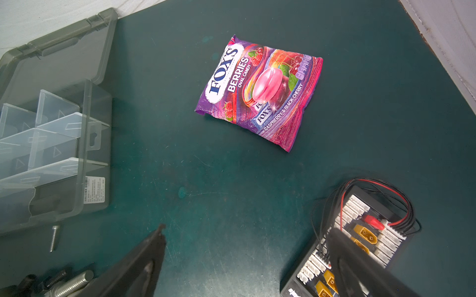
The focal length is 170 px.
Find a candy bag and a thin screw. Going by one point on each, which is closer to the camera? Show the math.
Candy bag: at (258, 91), depth ~ 22.6 cm
Thin screw: at (55, 227), depth ~ 26.1 cm
Compare the depths: 22.6 < 26.1
Closer to the camera: candy bag
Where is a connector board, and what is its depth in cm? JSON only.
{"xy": [311, 281], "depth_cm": 17.5}
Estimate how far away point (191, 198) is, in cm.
23.7
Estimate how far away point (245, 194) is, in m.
0.225
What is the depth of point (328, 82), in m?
0.244
